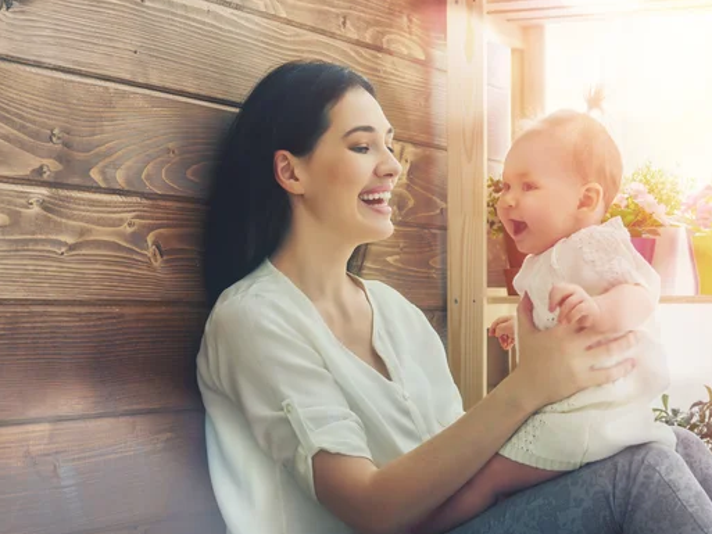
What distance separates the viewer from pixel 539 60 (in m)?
2.60

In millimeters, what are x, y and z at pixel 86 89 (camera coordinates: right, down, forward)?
(-394, -260, 1412)

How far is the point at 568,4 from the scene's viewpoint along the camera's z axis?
2.09 m

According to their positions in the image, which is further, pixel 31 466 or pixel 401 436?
pixel 401 436

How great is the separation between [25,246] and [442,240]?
40.6 inches

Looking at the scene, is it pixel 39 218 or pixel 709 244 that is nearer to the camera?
pixel 39 218

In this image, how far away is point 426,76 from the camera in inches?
83.0

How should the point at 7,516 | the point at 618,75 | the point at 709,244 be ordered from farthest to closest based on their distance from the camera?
1. the point at 618,75
2. the point at 709,244
3. the point at 7,516

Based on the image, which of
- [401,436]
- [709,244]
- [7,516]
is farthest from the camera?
[709,244]

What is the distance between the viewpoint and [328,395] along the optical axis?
1.47 metres

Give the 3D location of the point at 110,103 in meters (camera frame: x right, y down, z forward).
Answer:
(-0.37, -0.25, 1.45)

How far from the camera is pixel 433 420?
1720mm

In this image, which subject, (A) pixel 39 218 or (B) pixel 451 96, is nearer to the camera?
(A) pixel 39 218

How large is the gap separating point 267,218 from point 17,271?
1.51 ft

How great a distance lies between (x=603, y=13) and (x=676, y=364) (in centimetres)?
101

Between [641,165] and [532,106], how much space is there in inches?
12.9

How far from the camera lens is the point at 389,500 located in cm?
139

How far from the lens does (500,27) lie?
8.17 ft

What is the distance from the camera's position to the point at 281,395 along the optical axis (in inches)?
56.7

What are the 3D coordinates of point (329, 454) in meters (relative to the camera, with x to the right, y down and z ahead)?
(-0.04, 0.27, 1.40)

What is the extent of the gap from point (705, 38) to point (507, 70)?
1.75 ft

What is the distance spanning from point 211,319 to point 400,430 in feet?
1.20

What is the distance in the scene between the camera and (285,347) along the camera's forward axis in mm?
1472
